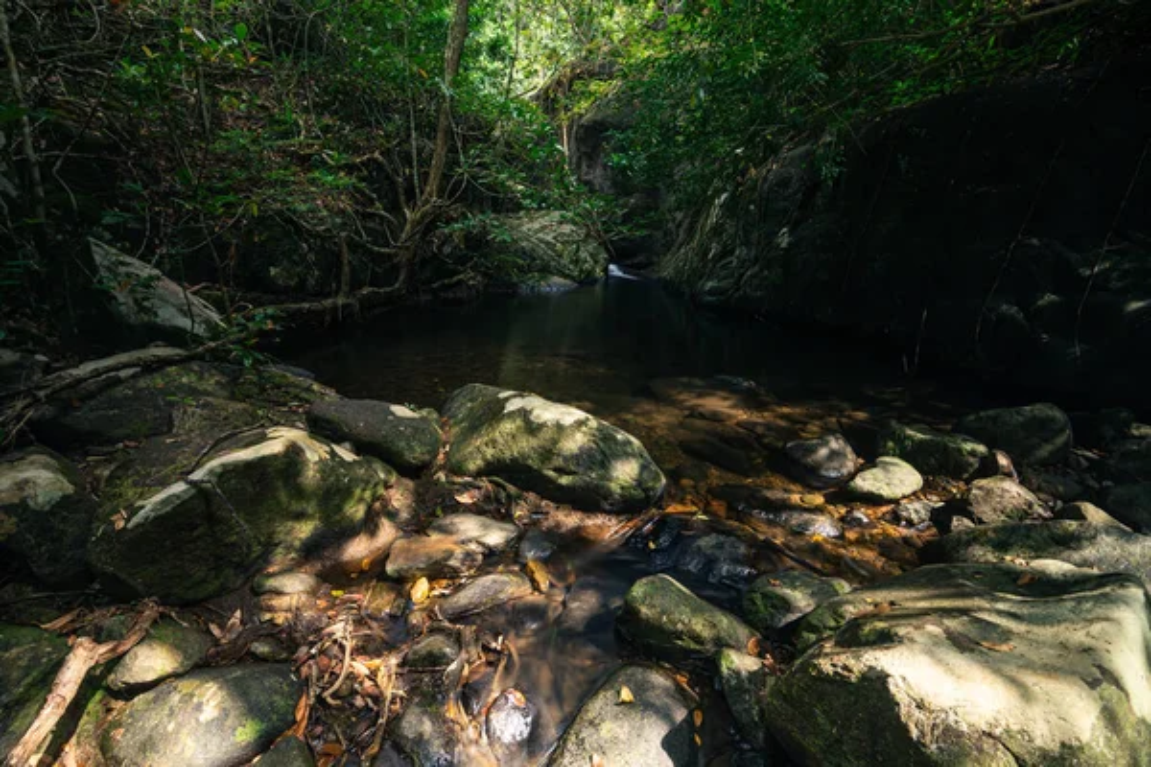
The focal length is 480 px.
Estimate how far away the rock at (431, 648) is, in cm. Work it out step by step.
Edges: (404, 654), (460, 650)
Real size ≈ 27.4 cm
Size in pixels = sqrt((460 - 404)^2 + (654 - 650)^2) = 56 px
Depth = focal length * real size / size in pixels = 480 * 27.4 / 56 = 234.9 cm
